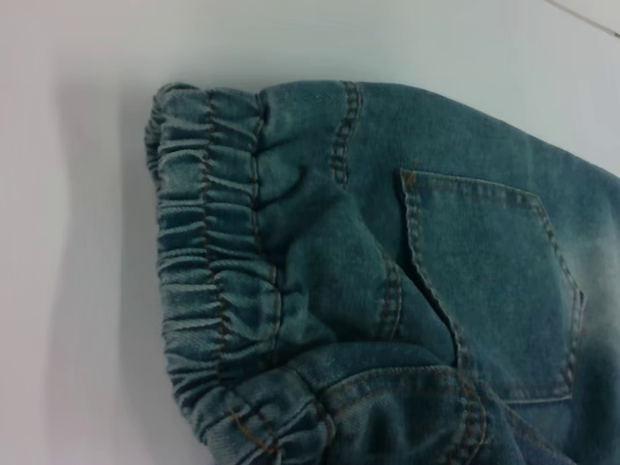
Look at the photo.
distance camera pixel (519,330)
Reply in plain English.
The depth is 31.7 cm.
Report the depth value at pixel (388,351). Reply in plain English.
It's 23.6 cm away.
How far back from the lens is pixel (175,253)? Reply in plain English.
Looks like 22.0 cm.
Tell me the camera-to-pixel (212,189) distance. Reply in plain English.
The depth is 23.0 cm.
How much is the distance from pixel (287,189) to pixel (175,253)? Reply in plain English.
5.6 cm
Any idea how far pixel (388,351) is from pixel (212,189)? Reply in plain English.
Estimated: 9.5 cm.
